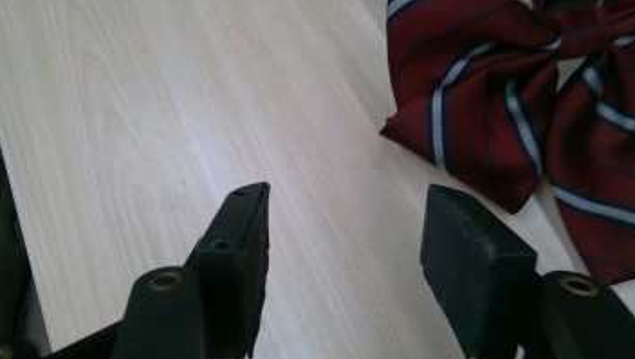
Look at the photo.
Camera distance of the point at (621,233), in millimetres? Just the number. 147
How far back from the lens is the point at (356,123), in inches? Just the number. 7.3
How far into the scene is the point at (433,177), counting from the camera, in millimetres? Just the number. 174
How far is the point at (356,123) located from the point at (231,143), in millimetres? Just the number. 62
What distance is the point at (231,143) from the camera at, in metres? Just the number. 0.195
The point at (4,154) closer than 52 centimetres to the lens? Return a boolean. True
